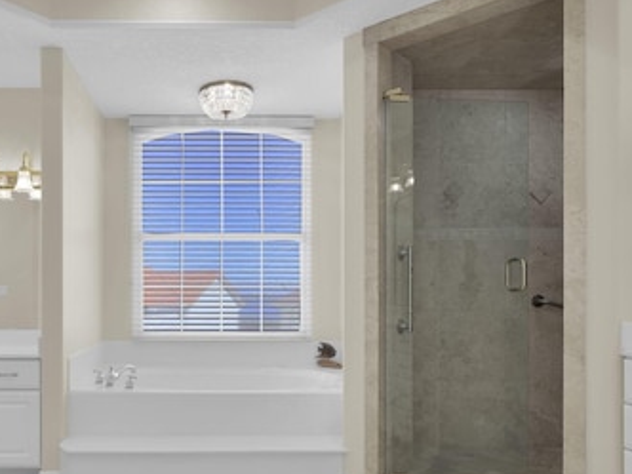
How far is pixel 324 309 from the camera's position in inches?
182

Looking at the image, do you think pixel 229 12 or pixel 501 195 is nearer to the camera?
pixel 229 12

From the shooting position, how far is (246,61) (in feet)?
11.6

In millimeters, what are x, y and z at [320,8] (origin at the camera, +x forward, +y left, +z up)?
(3034, 5, 1097)

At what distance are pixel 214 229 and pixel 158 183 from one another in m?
0.56

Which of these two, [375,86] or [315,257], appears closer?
[375,86]

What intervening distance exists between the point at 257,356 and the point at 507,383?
1.72m

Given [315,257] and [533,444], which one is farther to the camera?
[315,257]

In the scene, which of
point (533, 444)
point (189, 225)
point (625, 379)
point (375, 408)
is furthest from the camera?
point (189, 225)

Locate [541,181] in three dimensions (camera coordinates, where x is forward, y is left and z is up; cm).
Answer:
(395, -132, 31)

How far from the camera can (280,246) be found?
464 cm

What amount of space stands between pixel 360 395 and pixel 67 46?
2.45 metres

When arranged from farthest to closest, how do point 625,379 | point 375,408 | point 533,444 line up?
point 533,444, point 375,408, point 625,379

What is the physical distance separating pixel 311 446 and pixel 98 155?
255cm

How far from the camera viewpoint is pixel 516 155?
3962mm

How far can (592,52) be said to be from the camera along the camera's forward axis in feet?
8.51

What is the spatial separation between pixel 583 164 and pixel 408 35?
1067 millimetres

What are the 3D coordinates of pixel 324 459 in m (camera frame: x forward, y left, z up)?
(3.02, -0.04, -1.16)

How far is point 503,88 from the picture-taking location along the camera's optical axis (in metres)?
3.93

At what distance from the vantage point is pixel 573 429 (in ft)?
8.17

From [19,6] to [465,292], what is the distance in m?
2.95

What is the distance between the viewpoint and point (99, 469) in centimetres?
280

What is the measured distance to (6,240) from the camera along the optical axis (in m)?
3.50
